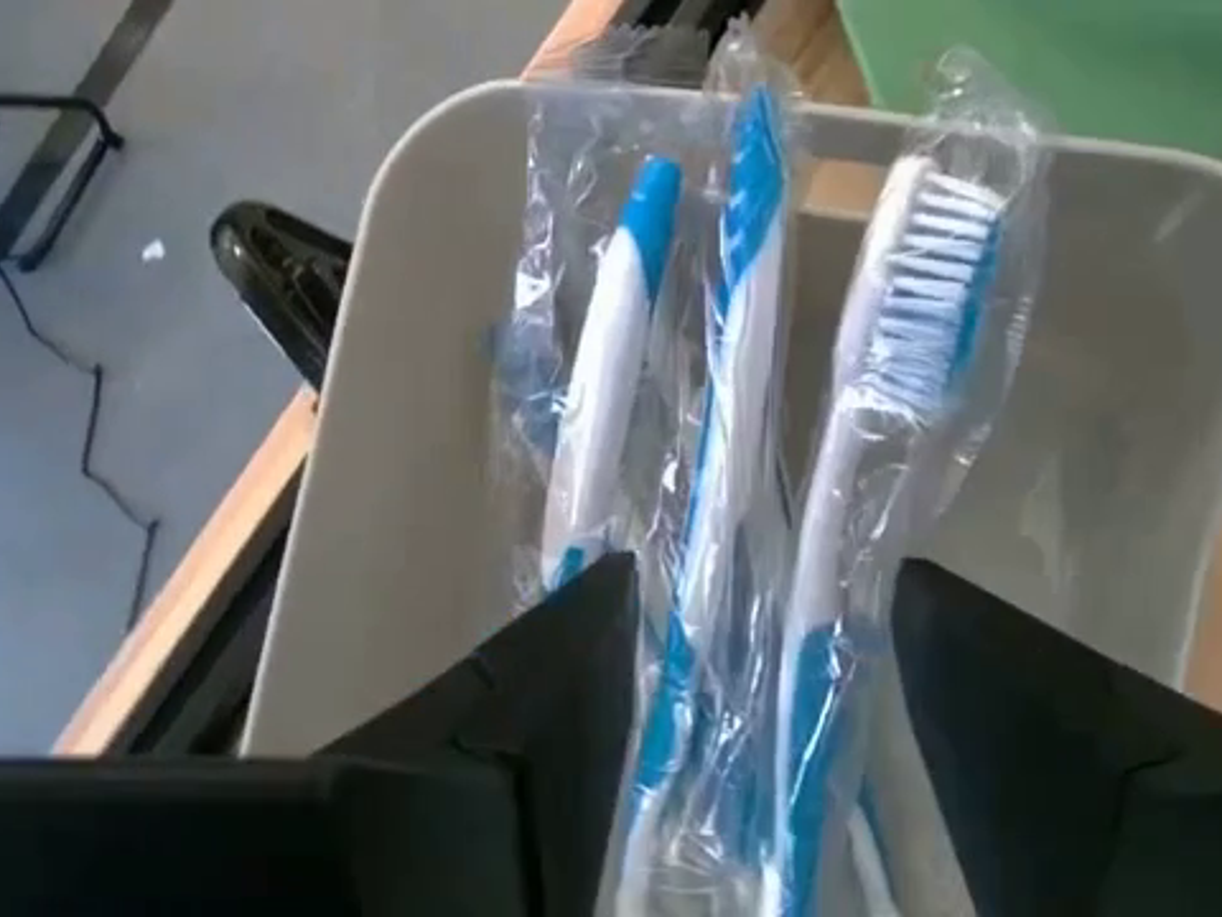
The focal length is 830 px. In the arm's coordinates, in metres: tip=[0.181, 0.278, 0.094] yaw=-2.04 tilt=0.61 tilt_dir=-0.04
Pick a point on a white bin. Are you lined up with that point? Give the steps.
White bin: pixel (1185, 340)
Where the gripper would land, going straight down: (787, 611)
Gap right in the image: about 0.060 m
Gap up in the image: about 0.041 m
Image right, in the arm's axes = (cos(yaw), sin(yaw)) = (cos(-2.04), sin(-2.04)) = (-0.452, -0.892)
Image up, in the arm's axes = (-sin(yaw), cos(yaw)) = (0.892, -0.452)
Move = gap right * image right + gap up * image up = 0.060 * (-0.452, -0.892) + 0.041 * (0.892, -0.452) = (0.009, -0.072) m
New position = tip + move = (0.181, 0.278) + (0.009, -0.072) = (0.190, 0.206) m
Length of the move = sqrt(0.009^2 + (-0.072)^2) = 0.073 m
Lined up (within 0.02 m)? 0.073 >= 0.02, so no
